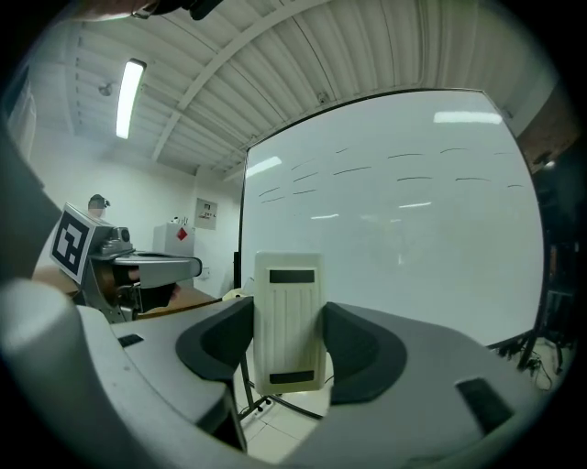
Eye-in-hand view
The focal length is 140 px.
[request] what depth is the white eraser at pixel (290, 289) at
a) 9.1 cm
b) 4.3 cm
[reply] a
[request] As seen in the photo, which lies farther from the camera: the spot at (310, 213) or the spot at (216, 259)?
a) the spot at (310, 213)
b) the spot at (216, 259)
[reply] b
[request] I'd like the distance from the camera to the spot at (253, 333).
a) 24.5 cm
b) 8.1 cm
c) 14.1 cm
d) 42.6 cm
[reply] b
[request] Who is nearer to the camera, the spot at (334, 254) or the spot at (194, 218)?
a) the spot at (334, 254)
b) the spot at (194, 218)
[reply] a
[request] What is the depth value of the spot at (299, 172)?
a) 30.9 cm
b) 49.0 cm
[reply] b
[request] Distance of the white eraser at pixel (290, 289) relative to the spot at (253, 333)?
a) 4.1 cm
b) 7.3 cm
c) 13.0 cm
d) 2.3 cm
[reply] a
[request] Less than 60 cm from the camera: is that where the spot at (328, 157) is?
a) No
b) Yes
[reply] b
